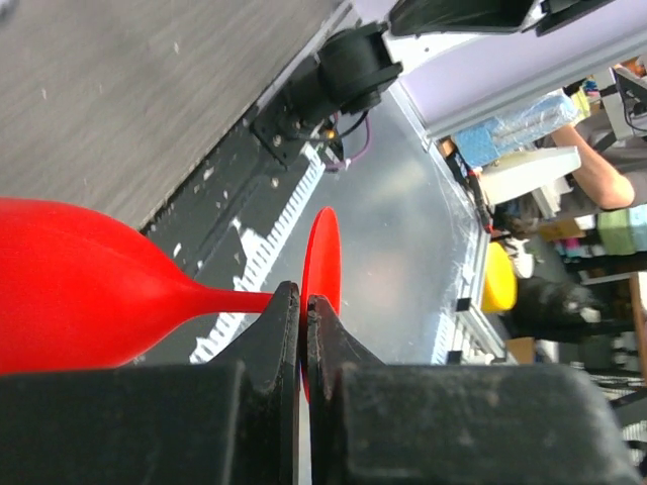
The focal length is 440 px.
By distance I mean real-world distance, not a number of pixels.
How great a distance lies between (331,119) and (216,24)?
204 mm

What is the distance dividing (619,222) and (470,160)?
4126 millimetres

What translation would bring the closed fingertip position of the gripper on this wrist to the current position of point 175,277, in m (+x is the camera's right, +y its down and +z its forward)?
(-0.053, -0.005, 0.023)

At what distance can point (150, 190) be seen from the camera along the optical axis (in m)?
0.40

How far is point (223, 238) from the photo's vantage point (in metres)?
0.45

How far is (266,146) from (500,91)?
1.662ft

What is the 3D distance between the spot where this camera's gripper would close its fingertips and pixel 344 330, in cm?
4.8

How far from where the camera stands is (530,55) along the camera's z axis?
73.5 cm

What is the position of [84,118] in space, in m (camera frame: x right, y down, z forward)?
(-0.207, -0.107, 0.371)

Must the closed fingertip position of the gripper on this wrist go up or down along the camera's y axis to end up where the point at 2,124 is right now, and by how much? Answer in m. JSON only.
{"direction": "up", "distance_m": 0.108}

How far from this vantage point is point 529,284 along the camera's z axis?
10.299ft

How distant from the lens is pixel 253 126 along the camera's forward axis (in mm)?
515

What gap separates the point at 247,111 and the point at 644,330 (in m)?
2.71

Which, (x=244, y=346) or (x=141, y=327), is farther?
(x=141, y=327)

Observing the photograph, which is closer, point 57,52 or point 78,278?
point 78,278

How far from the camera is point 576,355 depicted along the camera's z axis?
344.0 centimetres

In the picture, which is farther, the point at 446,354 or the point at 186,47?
the point at 446,354

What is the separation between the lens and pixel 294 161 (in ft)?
1.83

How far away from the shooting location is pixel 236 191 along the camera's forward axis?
0.48 m

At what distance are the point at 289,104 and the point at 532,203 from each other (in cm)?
126.3

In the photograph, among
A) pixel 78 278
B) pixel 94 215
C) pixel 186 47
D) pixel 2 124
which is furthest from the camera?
pixel 186 47

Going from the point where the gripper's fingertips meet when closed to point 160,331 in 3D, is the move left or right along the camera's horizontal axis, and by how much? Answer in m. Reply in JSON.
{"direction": "left", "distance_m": 0.056}

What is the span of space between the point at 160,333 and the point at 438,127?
81.2 centimetres

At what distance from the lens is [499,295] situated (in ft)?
7.13

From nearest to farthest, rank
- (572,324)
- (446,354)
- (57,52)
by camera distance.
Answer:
(57,52)
(446,354)
(572,324)

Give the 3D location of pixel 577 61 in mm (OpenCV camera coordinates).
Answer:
(411, -294, 709)

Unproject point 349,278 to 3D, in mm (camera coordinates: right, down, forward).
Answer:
(34, 48, 589)
